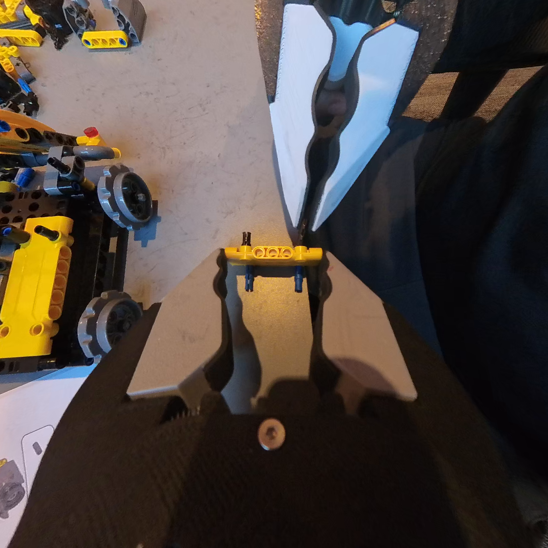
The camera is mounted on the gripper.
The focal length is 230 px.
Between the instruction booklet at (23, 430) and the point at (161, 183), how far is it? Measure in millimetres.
177 mm

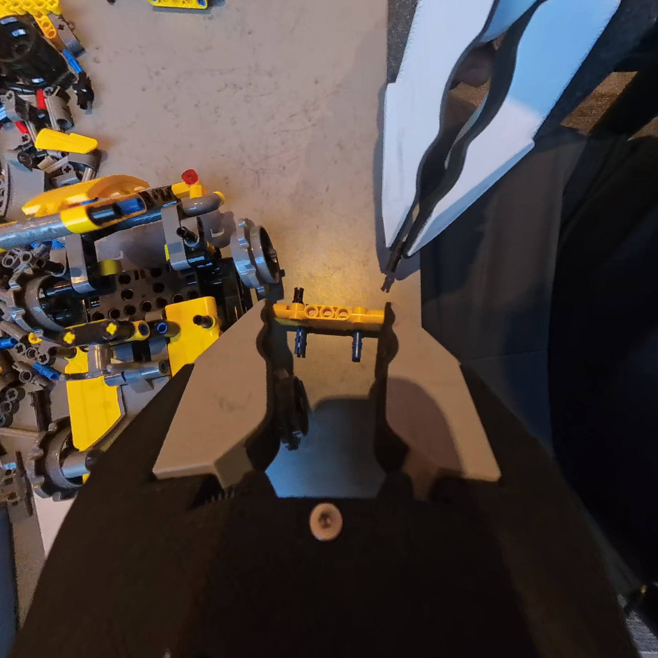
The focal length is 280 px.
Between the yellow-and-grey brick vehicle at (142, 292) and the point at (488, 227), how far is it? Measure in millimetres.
268 mm

